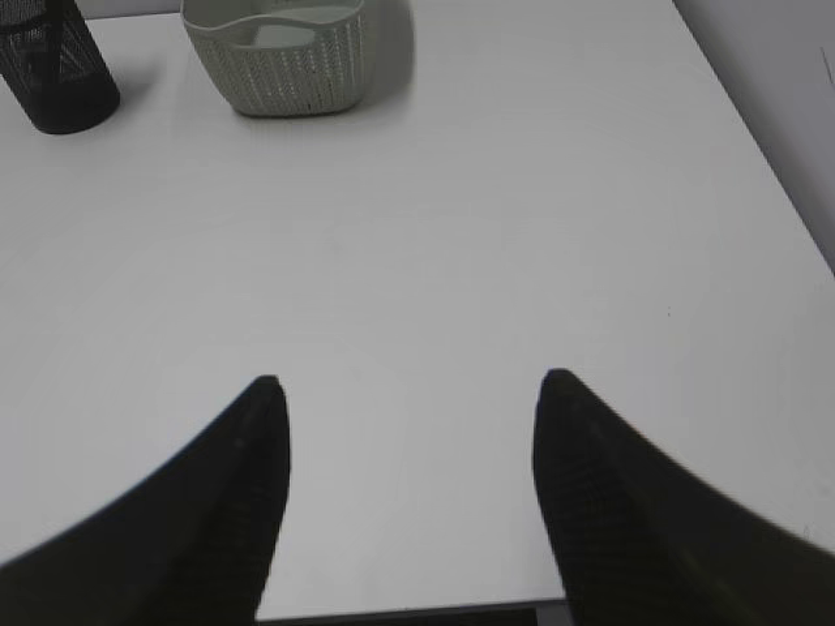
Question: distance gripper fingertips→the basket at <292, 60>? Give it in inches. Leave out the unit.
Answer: 16.9

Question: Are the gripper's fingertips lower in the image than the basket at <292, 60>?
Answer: yes

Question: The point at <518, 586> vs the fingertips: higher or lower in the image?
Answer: lower

